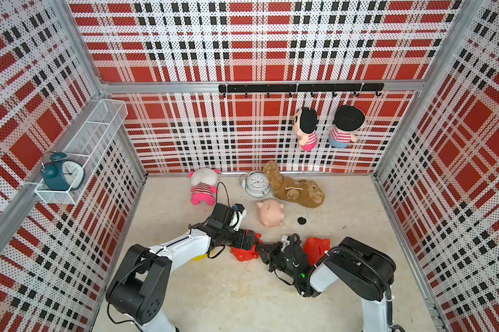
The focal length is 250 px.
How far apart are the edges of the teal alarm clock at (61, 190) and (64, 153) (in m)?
0.104
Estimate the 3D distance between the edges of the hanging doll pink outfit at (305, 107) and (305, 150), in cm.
16.6
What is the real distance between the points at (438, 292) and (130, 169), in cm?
135.8
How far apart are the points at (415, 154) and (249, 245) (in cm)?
77.0
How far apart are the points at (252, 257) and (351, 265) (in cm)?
43.4
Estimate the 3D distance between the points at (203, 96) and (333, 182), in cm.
71.3
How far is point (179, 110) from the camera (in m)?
1.009
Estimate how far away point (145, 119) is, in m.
1.037
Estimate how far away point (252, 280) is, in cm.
89.8
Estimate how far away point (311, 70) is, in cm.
88.9
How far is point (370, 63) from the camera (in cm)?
87.0
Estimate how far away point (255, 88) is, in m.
0.903
